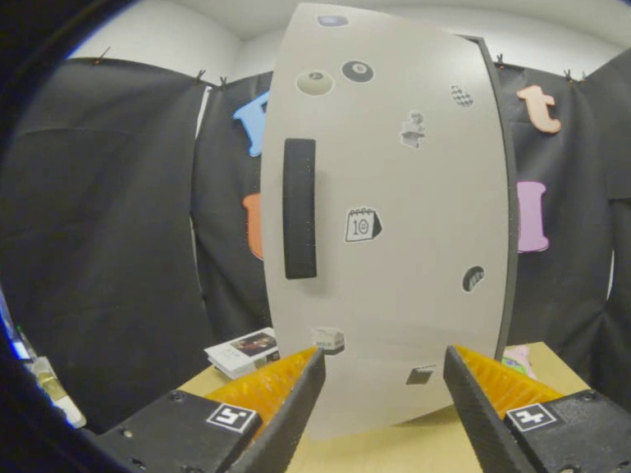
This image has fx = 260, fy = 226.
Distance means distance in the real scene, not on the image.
Distance from the spot at pixel (200,93) to the spot at pixel (524,222)? Reply in plain English. Answer: 159.4 cm or so.
What is the distance between the camera and the spot at pixel (200,93)? Reply in plain English. Answer: I'd say 103.9 cm.
Tell me the distance between the spot at pixel (227,282) and the spot at pixel (258,253). Reply in plain English. Answer: About 20.9 cm.
Work out how far the spot at pixel (184,325) is from the spot at pixel (564,143). Reply in plain English. Answer: Approximately 179.9 cm.
Which one is closer to the lens, the spot at pixel (227,282) or the spot at pixel (524,222), in this image? Reply in plain English. Answer: I'd say the spot at pixel (524,222).
How far into the scene is the spot at pixel (564,143), counting from the camera? Reply in plain English. Answer: It's 62.5 cm away.
